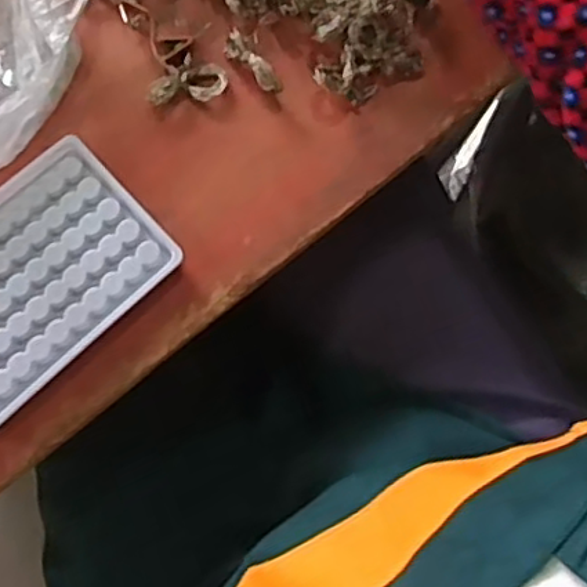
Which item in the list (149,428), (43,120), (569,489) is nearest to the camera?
(569,489)

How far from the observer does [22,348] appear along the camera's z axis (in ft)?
1.298

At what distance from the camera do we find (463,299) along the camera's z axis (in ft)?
1.602

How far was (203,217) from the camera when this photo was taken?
0.420 metres

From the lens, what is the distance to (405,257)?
0.488 metres

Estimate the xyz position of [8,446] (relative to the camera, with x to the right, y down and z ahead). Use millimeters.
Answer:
(-137, 71, 395)

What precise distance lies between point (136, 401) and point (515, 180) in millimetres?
445

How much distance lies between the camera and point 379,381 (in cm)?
48.9

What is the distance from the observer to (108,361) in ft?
1.325

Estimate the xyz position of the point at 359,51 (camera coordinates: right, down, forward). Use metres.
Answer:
(0.037, -0.135, 0.423)

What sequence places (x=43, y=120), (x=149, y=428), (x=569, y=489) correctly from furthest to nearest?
(x=149, y=428) > (x=43, y=120) > (x=569, y=489)

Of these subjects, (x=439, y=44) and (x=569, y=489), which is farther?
(x=439, y=44)

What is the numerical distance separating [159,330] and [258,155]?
0.354 ft

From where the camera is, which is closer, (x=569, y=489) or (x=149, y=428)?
(x=569, y=489)

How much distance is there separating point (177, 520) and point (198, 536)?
1.5 cm

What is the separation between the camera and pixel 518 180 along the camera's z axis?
2.452 feet

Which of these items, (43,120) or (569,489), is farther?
(43,120)

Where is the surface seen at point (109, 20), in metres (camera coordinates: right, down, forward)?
(-0.108, -0.160, 0.439)

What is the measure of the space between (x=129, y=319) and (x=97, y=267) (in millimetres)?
31

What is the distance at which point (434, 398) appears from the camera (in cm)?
47.9

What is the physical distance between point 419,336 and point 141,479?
182mm

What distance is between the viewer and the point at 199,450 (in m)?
0.479

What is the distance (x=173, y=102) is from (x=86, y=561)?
26.8 cm
